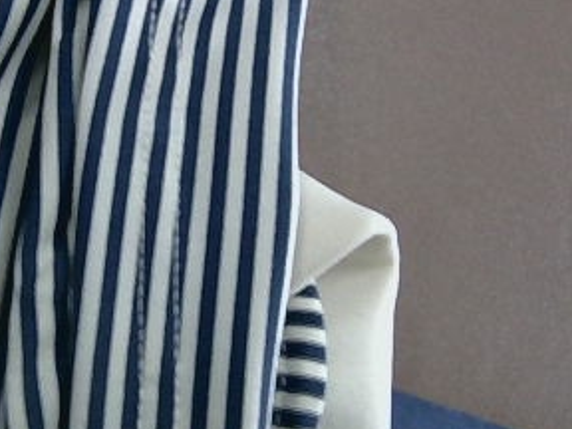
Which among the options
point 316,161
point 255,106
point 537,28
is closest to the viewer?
point 255,106

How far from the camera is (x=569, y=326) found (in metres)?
0.231

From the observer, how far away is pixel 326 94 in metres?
0.216

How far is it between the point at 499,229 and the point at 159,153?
0.093m

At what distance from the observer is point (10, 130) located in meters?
0.172

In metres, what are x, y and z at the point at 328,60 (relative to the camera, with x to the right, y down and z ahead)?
(0.010, -0.036, 0.218)

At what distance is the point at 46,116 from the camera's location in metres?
0.171

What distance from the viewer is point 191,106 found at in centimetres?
18.2

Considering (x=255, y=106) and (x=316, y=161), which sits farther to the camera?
(x=316, y=161)

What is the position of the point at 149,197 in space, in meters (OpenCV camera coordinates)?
(-0.026, -0.003, 0.173)

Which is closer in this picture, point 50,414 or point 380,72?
point 50,414

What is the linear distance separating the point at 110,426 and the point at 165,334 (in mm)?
20

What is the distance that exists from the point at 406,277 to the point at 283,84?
0.180 feet

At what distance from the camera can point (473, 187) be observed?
228mm

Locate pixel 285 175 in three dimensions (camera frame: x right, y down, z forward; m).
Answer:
(0.000, -0.008, 0.184)

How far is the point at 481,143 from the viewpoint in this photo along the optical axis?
9.14 inches

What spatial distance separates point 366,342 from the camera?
0.630ft

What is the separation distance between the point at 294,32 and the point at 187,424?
0.277ft

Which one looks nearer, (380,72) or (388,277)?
(388,277)

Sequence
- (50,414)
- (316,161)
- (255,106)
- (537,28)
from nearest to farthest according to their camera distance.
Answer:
(50,414), (255,106), (316,161), (537,28)

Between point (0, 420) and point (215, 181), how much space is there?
0.198 feet

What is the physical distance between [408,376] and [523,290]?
3.9cm

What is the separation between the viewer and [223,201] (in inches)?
7.01
